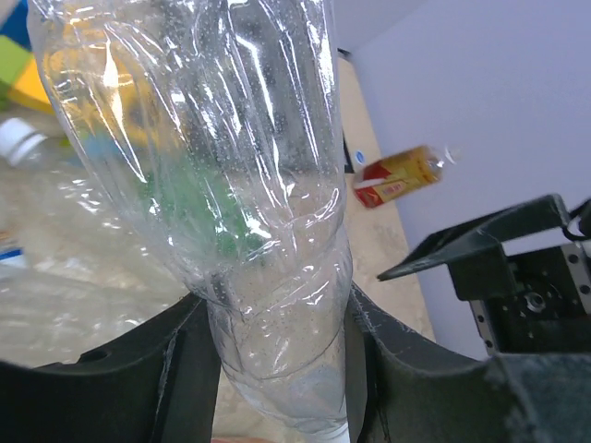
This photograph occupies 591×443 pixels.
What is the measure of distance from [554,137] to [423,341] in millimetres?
679

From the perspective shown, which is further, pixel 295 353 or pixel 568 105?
pixel 568 105

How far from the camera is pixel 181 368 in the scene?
85mm

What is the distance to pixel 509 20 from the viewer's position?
24.89 inches

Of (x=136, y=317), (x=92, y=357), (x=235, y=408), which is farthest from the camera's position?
(x=235, y=408)

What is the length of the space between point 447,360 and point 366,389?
0.89 inches

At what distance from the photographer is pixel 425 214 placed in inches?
29.55

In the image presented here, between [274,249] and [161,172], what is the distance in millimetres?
48

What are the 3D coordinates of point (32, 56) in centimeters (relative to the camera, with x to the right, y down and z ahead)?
(-19.2, -12.0, 25.5)

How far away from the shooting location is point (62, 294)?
10.69 inches

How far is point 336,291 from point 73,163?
0.250 meters

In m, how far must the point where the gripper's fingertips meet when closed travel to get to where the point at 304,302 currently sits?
0.023

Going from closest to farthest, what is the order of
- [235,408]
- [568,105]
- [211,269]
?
1. [211,269]
2. [235,408]
3. [568,105]

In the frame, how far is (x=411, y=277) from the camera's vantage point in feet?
2.392

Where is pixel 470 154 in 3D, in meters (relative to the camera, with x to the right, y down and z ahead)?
(0.325, -0.134, 0.687)

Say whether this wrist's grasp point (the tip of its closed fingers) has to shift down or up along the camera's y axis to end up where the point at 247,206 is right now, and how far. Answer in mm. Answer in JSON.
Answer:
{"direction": "up", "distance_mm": 31}

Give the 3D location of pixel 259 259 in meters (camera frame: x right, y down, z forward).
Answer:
(-0.015, 0.012, 0.127)

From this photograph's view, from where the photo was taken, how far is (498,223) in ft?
0.773

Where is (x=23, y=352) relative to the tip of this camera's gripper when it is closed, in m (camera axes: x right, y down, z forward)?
(-0.167, 0.056, 0.077)

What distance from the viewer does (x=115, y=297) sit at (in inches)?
11.58

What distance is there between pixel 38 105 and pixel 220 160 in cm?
21.7

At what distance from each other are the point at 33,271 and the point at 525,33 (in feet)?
2.560

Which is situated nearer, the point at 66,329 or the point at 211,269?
the point at 211,269

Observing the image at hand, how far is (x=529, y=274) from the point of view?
0.254 metres

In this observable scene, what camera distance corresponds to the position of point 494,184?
66.5 cm

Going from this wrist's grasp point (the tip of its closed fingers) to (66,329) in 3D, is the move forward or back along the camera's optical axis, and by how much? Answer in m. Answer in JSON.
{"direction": "forward", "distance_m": 0.100}

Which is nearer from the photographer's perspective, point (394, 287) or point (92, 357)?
point (92, 357)
